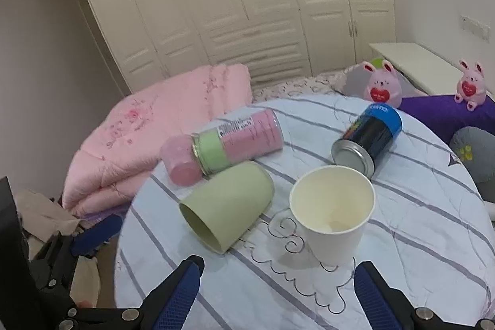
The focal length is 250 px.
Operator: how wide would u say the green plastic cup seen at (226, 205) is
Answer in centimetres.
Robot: Around 7.3 cm, I'd say.
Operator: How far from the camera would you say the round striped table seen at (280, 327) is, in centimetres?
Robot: Maybe 21.9 cm.
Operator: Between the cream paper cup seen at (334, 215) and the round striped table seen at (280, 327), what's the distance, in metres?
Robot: About 0.128 m, straight-line.
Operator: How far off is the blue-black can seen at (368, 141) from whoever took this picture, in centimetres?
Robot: I'd say 28.1 cm.
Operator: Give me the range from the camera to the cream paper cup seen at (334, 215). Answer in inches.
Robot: 10.0 in, roughly.
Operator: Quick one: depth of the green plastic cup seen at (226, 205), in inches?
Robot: 10.3 in or so.
